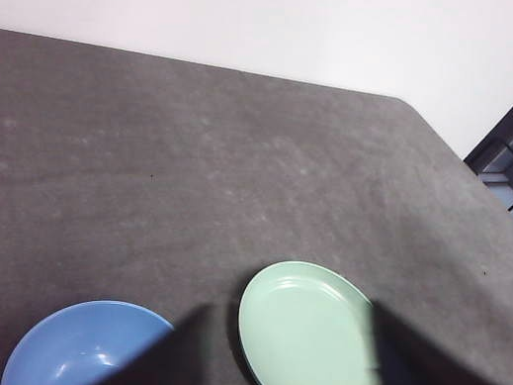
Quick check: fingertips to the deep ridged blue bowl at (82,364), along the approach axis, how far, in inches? 7.8
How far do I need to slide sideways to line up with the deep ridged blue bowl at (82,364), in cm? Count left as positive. +17.5
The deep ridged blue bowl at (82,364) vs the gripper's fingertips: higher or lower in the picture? lower
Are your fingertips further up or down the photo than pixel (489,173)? down
